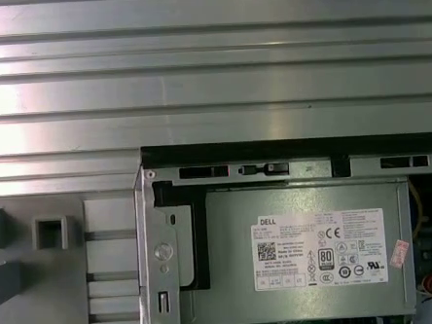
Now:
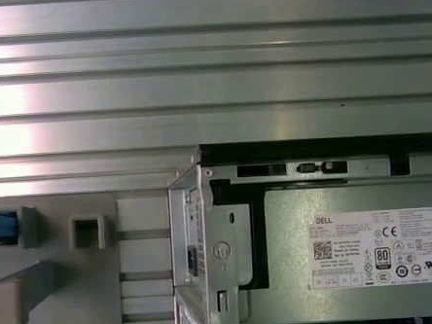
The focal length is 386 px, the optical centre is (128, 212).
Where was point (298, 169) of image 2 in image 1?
[240, 171]
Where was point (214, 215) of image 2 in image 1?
[155, 217]
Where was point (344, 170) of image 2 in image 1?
[286, 172]
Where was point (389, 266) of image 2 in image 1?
[332, 266]
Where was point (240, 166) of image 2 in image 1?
[183, 168]
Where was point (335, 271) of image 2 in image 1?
[278, 272]
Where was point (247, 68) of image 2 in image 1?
[214, 70]
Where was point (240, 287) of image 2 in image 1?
[182, 288]
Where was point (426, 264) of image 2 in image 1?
[369, 264]
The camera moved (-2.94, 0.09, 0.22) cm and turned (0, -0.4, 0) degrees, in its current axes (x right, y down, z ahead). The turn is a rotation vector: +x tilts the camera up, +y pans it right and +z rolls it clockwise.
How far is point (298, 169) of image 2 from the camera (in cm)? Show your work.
Match in image 1: (240, 171)
Lens distortion: small
Without the rotation = (240, 171) rotated by (0, 0.4, 0) degrees = (243, 171)
Shift in x = 243 - 298 = -55 px
Pixels from centre = 243 - 128 = 115 px
Depth = (focal length · move right - pixels from centre · move ahead) / shift = (386 · (-2.94) - 115 · 0.22) / (-55) = (-1134.84 - 25.3) / (-55) = -1160.14 / (-55) = 21.1 cm
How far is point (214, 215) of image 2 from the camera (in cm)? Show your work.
Match in image 1: (155, 217)
Lens distortion: small
Without the rotation = (155, 217) rotated by (0, 0.4, 0) degrees = (158, 217)
Shift in x = 158 - 214 = -56 px
Pixels from centre = 158 - 128 = 30 px
Depth = (focal length · move right - pixels from centre · move ahead) / shift = (386 · (-2.94) - 30 · 0.22) / (-56) = (-1134.84 - 6.6) / (-56) = -1141.44 / (-56) = 20.4 cm
